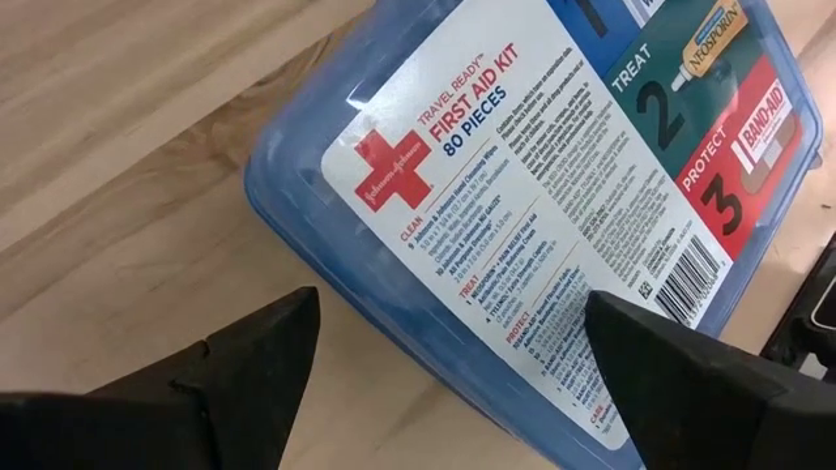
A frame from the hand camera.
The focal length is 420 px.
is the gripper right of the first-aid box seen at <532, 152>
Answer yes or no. No.
